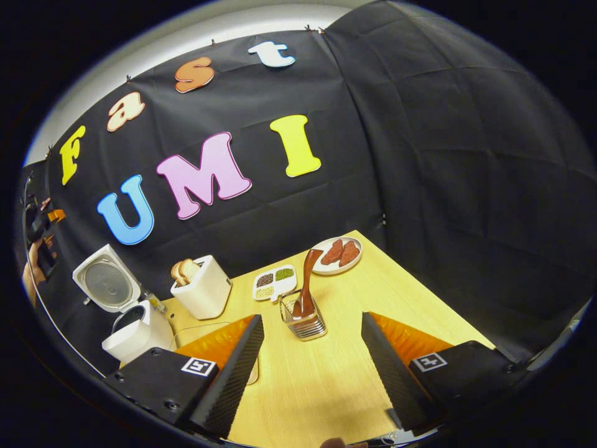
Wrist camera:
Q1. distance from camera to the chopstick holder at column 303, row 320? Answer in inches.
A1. Maybe 14.3 inches.

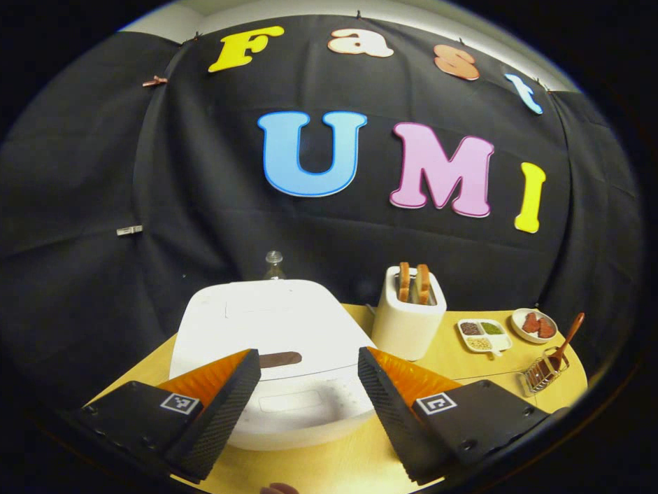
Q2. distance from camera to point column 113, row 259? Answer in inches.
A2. Maybe 20.3 inches.

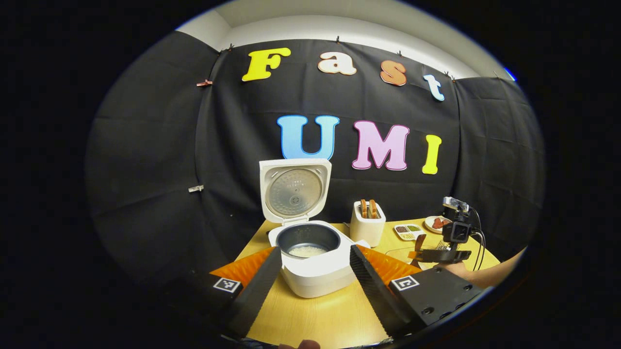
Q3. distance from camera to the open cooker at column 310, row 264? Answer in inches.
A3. Maybe 12.5 inches.

